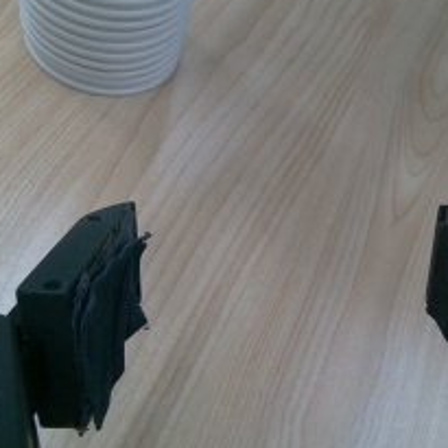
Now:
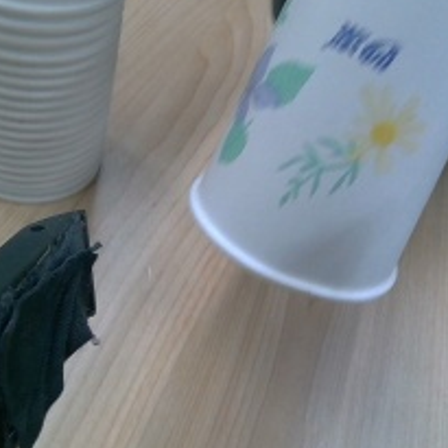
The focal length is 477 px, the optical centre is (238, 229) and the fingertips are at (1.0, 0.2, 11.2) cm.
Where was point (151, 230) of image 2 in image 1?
[231, 131]
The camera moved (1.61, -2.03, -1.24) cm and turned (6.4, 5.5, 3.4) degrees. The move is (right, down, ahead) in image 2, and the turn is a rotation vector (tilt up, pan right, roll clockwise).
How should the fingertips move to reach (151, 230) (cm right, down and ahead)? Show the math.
Same point in image 1: (231, 131)
Lens distortion: small
With the camera's turn undone = (231, 131) rotated by (-6.4, -5.5, -3.4) degrees = (181, 187)
Parallax in y = 187 − 230 = -43 px
Pixels from centre = 187 − 229 = -42 px
Depth = (focal length × move down − pixels from centre × move ahead) / parallax = (477 × (-2.03) − (-42) × (-1.24)) / (-43) = (-968.31 − 52.08) / (-43) = -1020.39 / (-43) = 23.7 cm
Right of the camera = (x − centre x) × depth / focal length = (151 − 238) × 23.7 / 477 = -4.3 cm
Down from the camera = (y − centre y) × depth / focal length = (230 − 229) × 23.7 / 477 = 0.0 cm
Offset = (right, down, depth) − fingertips = (-4.3, 0.0, 23.7) − (1.0, 0.2, 11.2) = (-5.3, -0.2, 12.5) cm
Between the fingers? no
